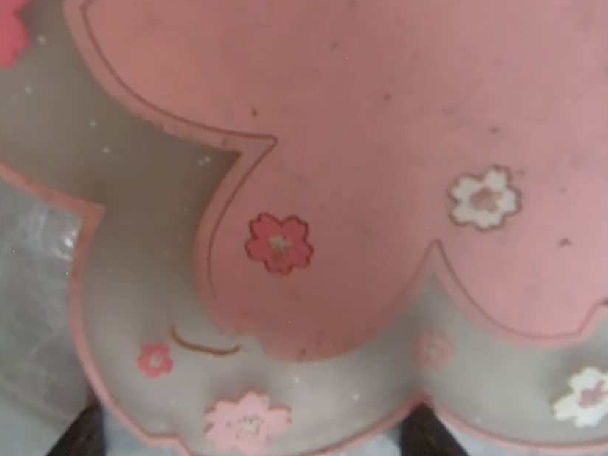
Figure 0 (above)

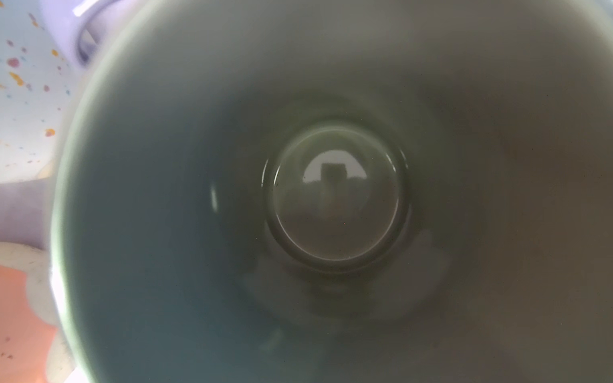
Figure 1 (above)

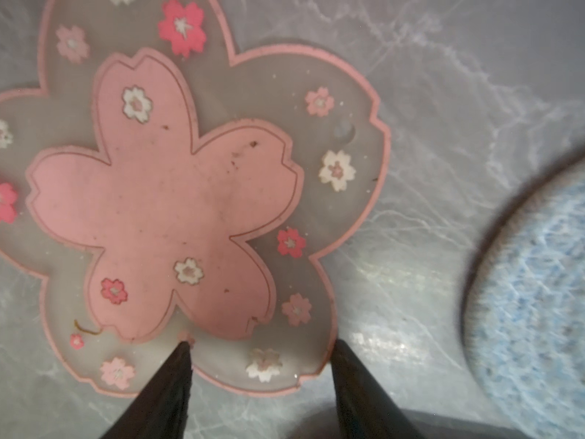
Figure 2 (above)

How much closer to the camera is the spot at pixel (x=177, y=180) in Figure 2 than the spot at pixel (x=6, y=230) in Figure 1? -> 8.1 centimeters
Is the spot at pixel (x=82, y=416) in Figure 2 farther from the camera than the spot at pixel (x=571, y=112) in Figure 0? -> Yes
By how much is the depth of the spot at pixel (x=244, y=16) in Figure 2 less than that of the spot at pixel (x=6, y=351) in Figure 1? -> 3.9 centimeters
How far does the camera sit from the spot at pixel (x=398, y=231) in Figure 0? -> 8.1 centimeters
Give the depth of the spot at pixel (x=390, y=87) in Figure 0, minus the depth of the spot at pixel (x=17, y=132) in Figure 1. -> -3.4 centimeters
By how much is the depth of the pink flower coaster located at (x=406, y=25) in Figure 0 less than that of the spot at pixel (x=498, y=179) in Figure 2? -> 2.2 centimeters
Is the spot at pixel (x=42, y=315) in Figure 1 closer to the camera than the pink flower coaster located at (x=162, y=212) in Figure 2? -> No
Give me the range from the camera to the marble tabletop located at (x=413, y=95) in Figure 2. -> 8.1 centimeters
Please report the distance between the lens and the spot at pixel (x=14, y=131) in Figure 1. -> 10.2 centimeters
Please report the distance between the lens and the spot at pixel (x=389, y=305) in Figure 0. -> 8.9 centimeters
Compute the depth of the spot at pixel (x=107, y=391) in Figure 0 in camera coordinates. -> 9.5 centimeters
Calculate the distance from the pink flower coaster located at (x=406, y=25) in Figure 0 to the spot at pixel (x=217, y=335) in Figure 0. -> 5.7 centimeters
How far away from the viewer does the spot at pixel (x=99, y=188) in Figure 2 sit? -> 8.2 centimeters
